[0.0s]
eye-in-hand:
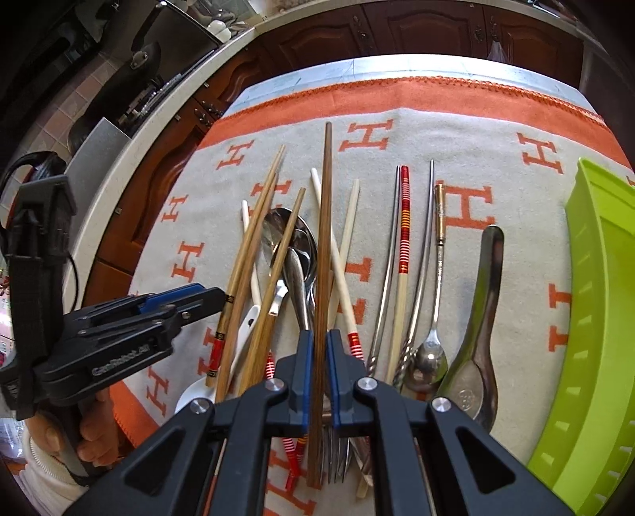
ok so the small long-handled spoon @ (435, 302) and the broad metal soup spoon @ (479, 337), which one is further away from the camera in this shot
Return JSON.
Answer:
{"value": "small long-handled spoon"}
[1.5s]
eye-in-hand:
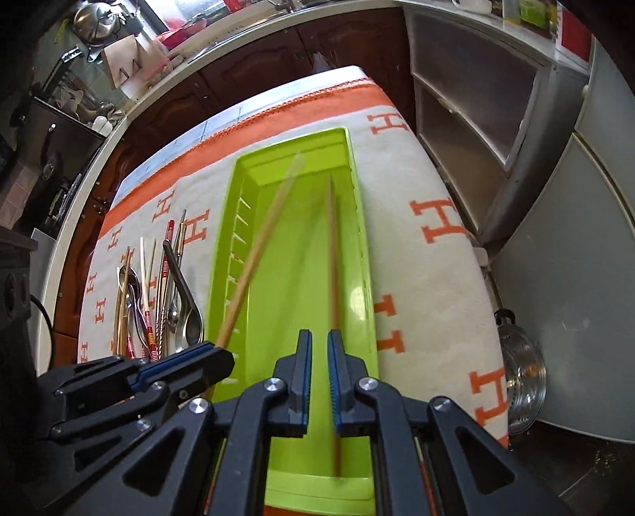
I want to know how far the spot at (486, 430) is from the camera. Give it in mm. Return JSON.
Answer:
{"value_mm": 50}
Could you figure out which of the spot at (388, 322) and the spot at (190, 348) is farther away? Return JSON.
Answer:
{"value": "spot at (388, 322)"}
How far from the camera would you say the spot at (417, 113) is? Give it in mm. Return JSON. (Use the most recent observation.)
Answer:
{"value_mm": 793}
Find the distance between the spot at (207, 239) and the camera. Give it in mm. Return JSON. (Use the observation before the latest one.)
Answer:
{"value_mm": 235}
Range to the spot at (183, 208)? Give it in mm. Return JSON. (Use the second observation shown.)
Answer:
{"value_mm": 298}
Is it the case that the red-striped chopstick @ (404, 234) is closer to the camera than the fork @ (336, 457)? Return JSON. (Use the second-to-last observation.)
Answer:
{"value": false}
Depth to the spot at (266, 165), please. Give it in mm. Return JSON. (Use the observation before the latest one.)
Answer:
{"value_mm": 241}
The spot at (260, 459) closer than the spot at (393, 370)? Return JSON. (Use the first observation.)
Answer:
{"value": true}
